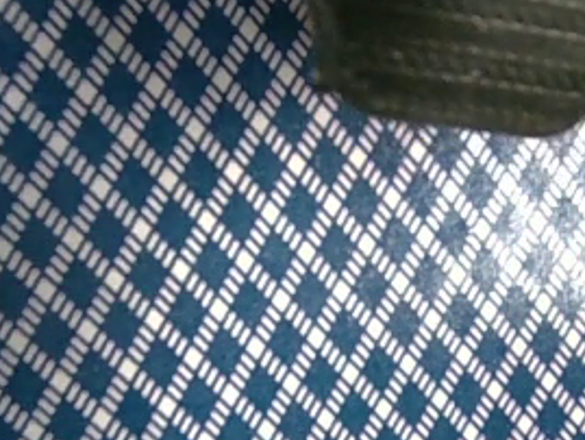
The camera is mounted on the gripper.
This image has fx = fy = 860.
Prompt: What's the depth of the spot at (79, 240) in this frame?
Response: The distance between the lens and the spot at (79, 240) is 6.5 centimetres.

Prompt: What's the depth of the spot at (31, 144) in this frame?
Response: The distance between the lens and the spot at (31, 144) is 6.4 centimetres.

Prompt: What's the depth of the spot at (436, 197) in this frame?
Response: The distance between the lens and the spot at (436, 197) is 6.2 centimetres.

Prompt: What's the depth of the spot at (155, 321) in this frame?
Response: The distance between the lens and the spot at (155, 321) is 6.6 centimetres.

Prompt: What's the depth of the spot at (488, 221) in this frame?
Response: The distance between the lens and the spot at (488, 221) is 6.2 centimetres.

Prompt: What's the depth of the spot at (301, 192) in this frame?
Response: The distance between the lens and the spot at (301, 192) is 6.3 centimetres.

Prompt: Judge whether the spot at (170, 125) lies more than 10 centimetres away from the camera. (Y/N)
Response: N

